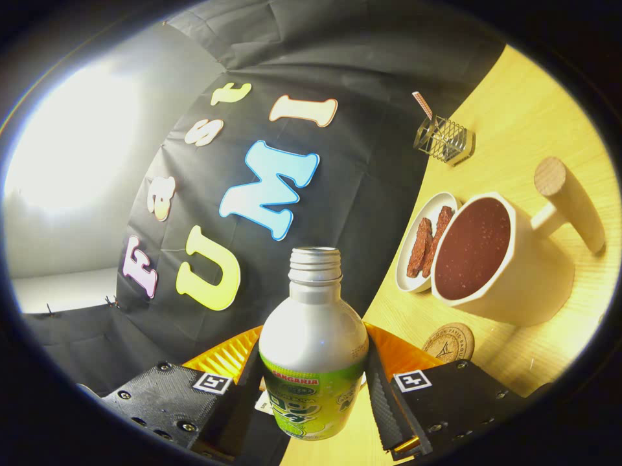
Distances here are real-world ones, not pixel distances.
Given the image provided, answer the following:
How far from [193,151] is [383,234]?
892 mm

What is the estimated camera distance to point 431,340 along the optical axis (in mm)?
184

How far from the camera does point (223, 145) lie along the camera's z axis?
0.761 meters

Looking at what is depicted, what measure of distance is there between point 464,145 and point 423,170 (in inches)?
12.68

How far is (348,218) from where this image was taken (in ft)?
2.056

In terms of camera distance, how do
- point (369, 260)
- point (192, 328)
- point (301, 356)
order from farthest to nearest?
point (192, 328), point (369, 260), point (301, 356)

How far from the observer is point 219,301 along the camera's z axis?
68.4cm

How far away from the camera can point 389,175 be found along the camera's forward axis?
24.25 inches

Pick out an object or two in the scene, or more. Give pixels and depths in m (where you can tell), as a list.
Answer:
- wire rack (442, 139)
- round cork coaster (448, 343): 0.155 m
- silver bottle (313, 343): 0.088 m
- small white dish (413, 282)
- cream cup (499, 258)
- wooden table (529, 116)

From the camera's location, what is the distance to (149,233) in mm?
816

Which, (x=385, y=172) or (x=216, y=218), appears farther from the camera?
(x=216, y=218)

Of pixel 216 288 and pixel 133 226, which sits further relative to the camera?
pixel 133 226

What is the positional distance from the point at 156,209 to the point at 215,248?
0.461 meters

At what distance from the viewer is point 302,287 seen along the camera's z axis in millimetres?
102

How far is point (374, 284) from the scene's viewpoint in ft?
1.953

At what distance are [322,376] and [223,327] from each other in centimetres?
75.5

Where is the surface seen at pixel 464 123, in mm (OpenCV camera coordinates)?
(358, -302, 334)

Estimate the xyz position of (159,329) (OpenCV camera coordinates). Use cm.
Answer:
(-76.2, 53.5, 74.8)
